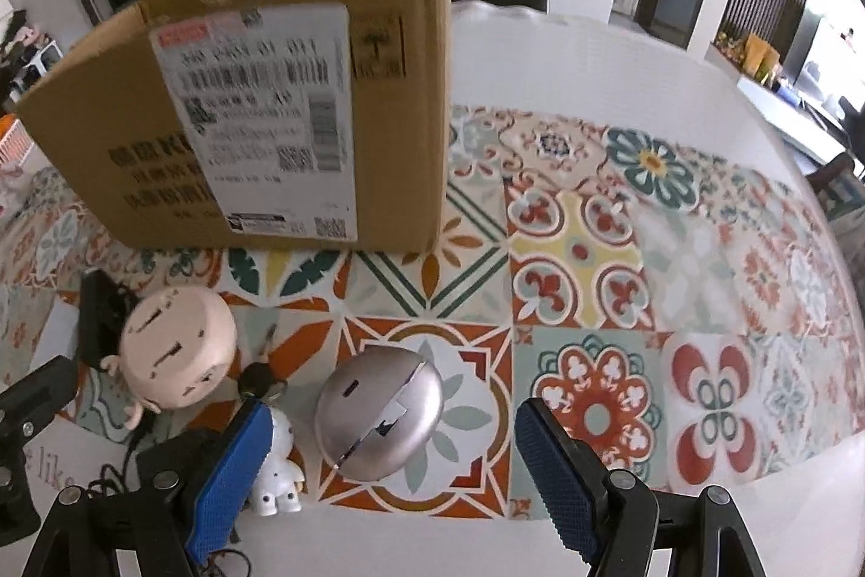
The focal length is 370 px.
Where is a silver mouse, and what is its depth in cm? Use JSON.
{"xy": [379, 405], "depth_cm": 14.8}
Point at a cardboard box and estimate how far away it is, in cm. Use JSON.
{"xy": [151, 159], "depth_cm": 14.5}
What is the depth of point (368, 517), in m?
0.154
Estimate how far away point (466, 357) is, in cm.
18.5
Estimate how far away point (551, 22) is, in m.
0.370
